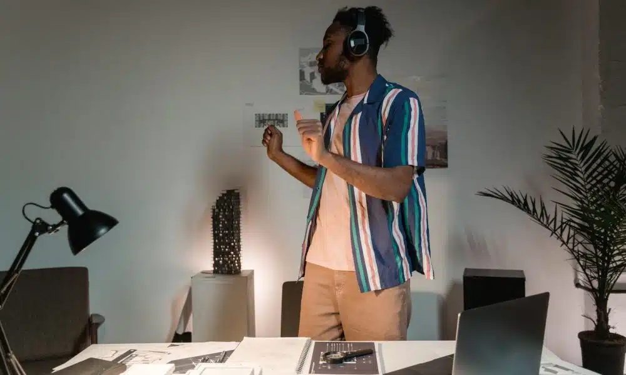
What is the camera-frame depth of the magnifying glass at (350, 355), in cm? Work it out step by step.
Edge pixels: (322, 356), (373, 353)
Actual size across the line of sight ≈ 14.5 cm
Apparent size = sqrt((373 - 322)^2 + (356 - 353)^2) = 51 px
Focal length ≈ 490 px
Distance from the camera = focal length * actual size / apparent size = 490 * 14.5 / 51 = 139.3 cm
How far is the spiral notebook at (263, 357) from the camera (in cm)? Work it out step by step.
Edge pixels: (229, 356), (307, 356)
Actual size across the line of sight ≈ 22.5 cm
Apparent size = 307 - 229 = 78 px
Distance from the camera = focal length * actual size / apparent size = 490 * 22.5 / 78 = 141.3 cm
